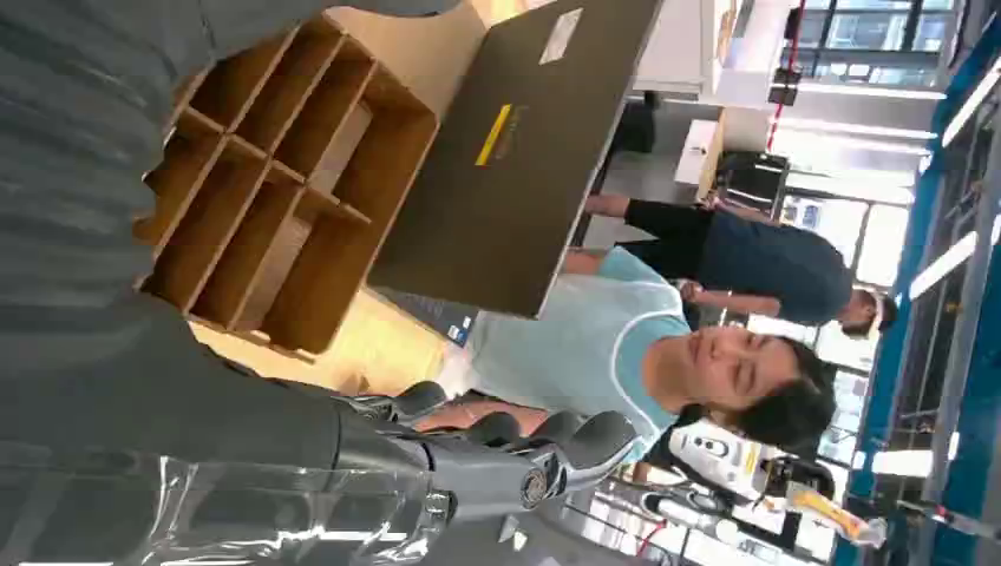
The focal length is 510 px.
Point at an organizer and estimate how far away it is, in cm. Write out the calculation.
Pixel: (300, 136)
Edge pixels: (205, 322), (345, 33)
Apparent span = √((345 - 205)² + (322 - 33)²) = 321 px
Actual span ≈ 20.2 cm
Depth = focal length · actual span / apparent span = 510 · 20.2 / 321 = 32.1 cm
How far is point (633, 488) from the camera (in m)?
2.106
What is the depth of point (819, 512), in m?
1.722
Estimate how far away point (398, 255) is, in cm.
52.3
